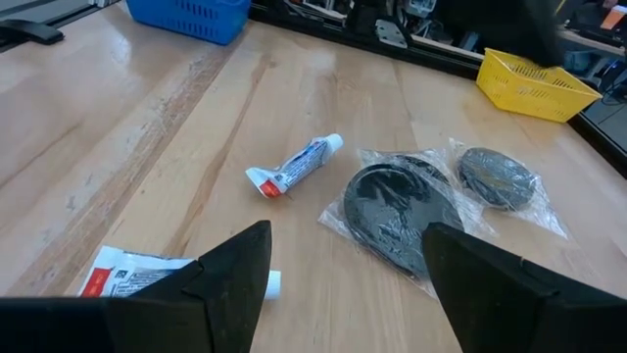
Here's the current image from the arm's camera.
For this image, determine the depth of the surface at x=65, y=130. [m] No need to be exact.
~0.24 m.
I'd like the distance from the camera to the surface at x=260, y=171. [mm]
~241 mm.
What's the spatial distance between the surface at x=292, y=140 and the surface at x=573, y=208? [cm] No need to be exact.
~31 cm.
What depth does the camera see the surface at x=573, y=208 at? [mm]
~339 mm.
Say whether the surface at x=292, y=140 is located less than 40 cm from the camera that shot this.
Yes.
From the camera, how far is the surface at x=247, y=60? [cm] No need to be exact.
~41 cm.
